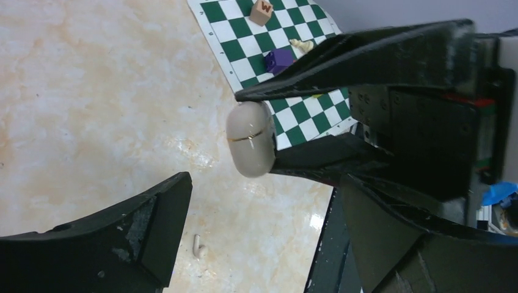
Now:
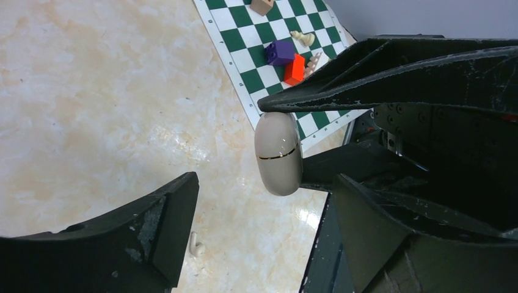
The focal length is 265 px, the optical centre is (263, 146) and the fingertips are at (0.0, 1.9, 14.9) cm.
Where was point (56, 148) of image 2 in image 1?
[68, 156]
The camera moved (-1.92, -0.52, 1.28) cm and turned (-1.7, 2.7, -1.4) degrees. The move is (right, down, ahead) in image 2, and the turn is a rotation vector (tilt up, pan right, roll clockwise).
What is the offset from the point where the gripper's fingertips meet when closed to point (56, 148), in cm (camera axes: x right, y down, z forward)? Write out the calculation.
Same point in image 1: (68, 156)
Lens distortion: small
Corrected for the turn = (68, 156) rotated by (1.7, -2.7, 1.4) degrees = (48, 143)
Shift in x = 48 − 56 = -8 px, too small to triangulate
Estimated depth ≈ 28.8 cm
Right of the camera ≈ -22.8 cm
Down from the camera ≈ 0.2 cm
Offset = (right, down, depth) − fingertips = (-22.8, 0.2, 28.8) − (0.0, 1.9, 14.9) = (-22.8, -1.7, 13.9) cm
Would closing now pinch that exact spot? no
